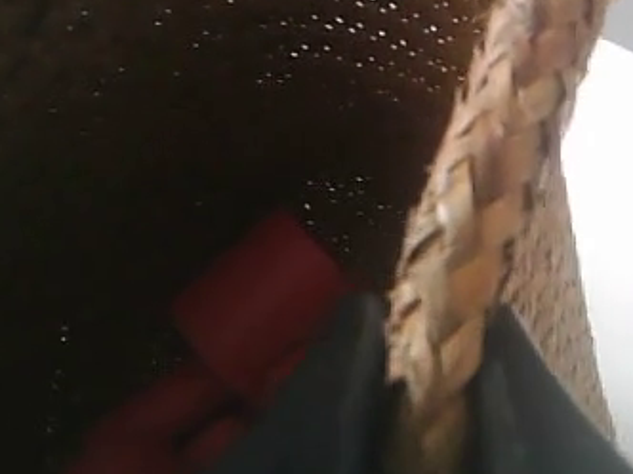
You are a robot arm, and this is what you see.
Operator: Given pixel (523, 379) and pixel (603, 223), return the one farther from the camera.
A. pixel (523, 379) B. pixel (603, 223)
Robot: B.
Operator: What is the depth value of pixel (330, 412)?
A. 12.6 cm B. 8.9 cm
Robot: B.
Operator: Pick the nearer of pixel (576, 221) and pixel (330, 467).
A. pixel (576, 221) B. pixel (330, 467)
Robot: B.
